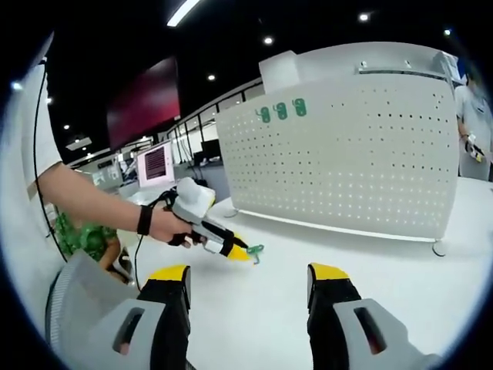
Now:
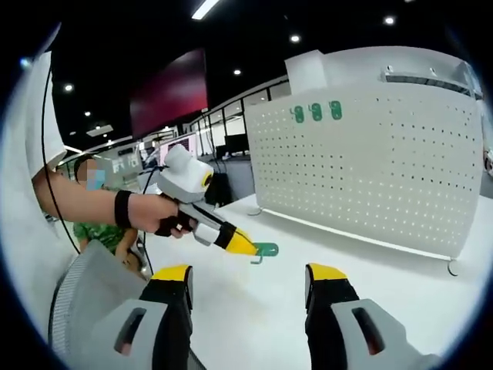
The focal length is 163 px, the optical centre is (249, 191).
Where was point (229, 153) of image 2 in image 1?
[206, 159]
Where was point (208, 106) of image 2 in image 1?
[180, 114]
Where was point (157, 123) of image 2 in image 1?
[133, 134]
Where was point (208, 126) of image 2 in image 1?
[185, 133]
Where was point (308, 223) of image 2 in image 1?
[284, 219]
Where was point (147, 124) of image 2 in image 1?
[124, 135]
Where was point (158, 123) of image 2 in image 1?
[134, 134]
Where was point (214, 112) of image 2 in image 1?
[190, 118]
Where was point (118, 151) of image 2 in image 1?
[97, 164]
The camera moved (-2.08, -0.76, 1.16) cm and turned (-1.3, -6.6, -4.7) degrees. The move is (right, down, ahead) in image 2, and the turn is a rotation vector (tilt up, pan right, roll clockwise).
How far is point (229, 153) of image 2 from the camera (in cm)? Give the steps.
In image 1: (206, 159)
Lens distortion: small
Without the rotation = (206, 159) rotated by (1.3, 6.6, 4.7) degrees = (228, 153)
Shift in x = 228 - 229 = -1 px, too small to triangulate
Estimated depth ~ 287.6 cm
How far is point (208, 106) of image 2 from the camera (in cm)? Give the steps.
In image 1: (180, 114)
Lens distortion: too large to triangulate
Estimated depth ~ 60.0 cm
